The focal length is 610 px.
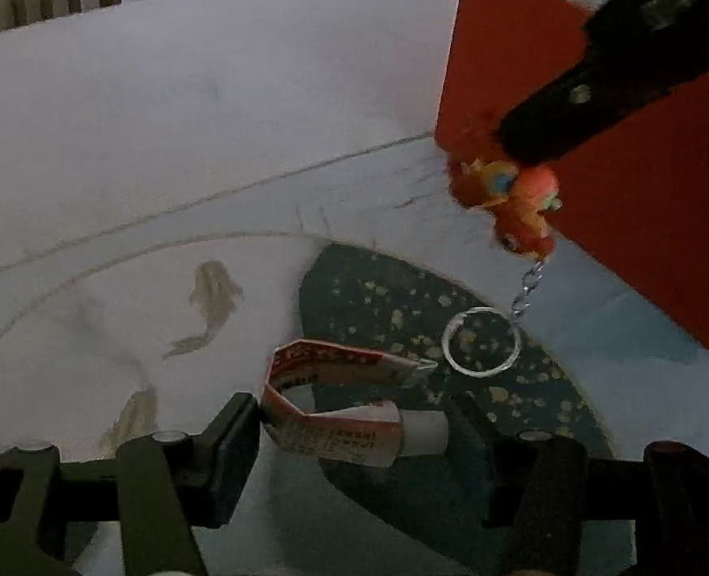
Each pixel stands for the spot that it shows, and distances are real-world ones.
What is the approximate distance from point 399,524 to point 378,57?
13.49 inches

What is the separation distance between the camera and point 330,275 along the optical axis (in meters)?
0.26

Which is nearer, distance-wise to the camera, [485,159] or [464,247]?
[485,159]

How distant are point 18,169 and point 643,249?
320 mm

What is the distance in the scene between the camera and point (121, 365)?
0.21m

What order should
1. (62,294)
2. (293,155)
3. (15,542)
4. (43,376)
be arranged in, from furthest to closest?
(293,155) > (62,294) > (43,376) > (15,542)

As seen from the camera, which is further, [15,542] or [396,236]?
[396,236]

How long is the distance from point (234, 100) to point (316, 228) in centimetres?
13.1

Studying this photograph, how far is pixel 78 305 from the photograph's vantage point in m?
0.23

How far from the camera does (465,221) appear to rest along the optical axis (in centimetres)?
29.5

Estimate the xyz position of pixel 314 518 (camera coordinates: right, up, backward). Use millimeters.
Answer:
(-12, -72, -182)

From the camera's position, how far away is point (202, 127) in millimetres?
335

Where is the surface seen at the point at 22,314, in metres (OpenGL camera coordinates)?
(-0.136, -0.012, -0.226)

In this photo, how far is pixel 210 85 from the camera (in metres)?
0.37

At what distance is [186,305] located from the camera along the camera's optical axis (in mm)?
239

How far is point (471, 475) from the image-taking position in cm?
11.5

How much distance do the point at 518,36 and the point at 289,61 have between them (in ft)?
0.63

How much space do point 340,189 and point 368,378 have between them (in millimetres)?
161

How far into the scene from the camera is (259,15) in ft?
1.53

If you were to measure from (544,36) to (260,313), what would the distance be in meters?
0.18

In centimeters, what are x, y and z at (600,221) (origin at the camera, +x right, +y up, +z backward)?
(11.6, 3.0, -27.2)

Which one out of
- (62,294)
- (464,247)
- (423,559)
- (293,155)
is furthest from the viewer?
(293,155)

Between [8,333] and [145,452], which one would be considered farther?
[8,333]
